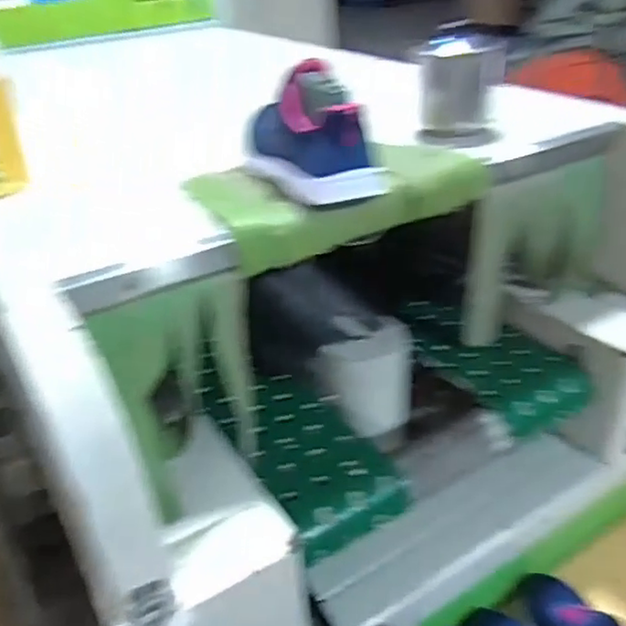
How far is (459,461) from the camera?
68.3 centimetres

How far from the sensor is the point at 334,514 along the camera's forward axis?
1.939ft

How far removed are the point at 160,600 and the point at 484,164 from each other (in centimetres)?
49.4

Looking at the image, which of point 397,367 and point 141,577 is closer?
point 141,577

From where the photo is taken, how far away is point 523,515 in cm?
74.0

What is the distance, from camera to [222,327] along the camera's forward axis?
0.550 m

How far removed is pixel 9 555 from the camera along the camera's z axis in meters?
1.133

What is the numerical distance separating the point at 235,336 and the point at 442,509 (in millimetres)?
314

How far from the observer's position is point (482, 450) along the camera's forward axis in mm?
693

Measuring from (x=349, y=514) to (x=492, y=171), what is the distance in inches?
14.85

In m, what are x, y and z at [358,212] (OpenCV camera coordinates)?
(0.041, -0.089, 0.570)

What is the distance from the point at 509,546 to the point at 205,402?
0.400 metres

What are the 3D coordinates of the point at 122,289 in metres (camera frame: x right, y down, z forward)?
(-0.143, -0.018, 0.478)

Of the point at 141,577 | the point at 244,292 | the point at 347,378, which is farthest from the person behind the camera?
the point at 347,378

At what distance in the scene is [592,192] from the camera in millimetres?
746

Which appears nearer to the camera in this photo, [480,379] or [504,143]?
[504,143]

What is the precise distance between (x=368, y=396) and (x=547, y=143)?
0.341 m

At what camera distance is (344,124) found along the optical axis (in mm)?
510

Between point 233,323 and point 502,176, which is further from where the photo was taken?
point 502,176

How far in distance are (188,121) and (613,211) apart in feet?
2.361

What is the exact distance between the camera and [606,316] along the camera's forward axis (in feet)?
2.561

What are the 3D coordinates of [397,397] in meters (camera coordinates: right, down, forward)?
(0.100, 0.100, 0.754)

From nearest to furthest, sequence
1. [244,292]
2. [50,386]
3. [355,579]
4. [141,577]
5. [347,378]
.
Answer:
[50,386] → [141,577] → [244,292] → [355,579] → [347,378]
